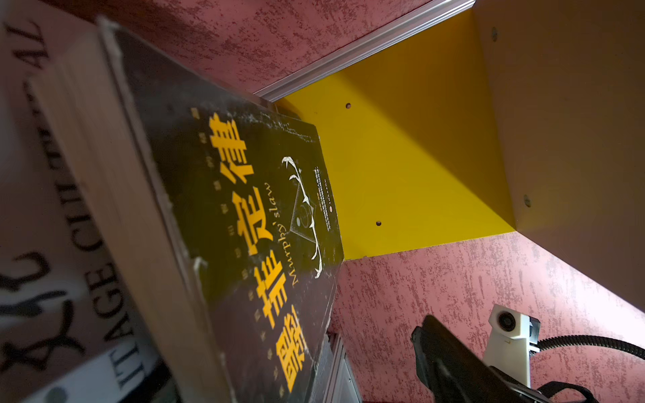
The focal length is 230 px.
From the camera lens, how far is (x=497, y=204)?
22.1 cm

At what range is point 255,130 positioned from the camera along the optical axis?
114mm

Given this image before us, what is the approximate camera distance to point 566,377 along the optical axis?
594 mm

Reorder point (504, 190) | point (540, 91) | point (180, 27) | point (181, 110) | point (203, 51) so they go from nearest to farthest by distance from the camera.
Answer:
point (181, 110), point (540, 91), point (504, 190), point (180, 27), point (203, 51)

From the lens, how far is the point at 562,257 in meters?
0.161

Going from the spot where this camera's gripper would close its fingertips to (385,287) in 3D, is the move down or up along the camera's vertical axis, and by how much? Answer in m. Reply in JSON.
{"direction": "down", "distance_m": 0.192}

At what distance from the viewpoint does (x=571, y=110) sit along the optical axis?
0.122 metres

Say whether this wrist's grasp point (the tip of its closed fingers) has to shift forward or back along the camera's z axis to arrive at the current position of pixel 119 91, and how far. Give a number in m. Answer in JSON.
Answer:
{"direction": "back", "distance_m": 0.044}

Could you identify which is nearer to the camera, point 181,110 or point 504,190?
point 181,110

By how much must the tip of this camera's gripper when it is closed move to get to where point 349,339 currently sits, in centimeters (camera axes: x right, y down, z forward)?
(9.8, 38.4, 65.7)

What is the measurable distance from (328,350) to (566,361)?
0.619 meters

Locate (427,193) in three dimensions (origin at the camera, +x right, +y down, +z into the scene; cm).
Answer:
(11.3, -0.6, 23.9)

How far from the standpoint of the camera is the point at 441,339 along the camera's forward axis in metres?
0.078

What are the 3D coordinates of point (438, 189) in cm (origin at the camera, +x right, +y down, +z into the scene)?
(12.3, -1.1, 23.5)

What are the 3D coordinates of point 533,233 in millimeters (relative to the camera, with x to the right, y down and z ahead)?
(182, 27, 192)

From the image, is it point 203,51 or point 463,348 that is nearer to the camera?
point 463,348

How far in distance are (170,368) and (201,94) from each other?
81 mm

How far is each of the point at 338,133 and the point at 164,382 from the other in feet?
0.769

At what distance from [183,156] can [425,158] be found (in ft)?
0.742

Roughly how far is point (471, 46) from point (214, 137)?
0.240m

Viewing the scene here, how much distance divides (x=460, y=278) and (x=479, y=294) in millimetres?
61

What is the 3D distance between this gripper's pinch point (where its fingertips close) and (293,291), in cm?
2.3

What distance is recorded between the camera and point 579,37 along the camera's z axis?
0.106 meters

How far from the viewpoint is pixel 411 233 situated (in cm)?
25.3

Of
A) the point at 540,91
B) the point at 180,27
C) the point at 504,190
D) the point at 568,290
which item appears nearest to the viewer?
the point at 540,91

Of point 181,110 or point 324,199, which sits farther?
point 324,199

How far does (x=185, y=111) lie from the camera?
70 mm
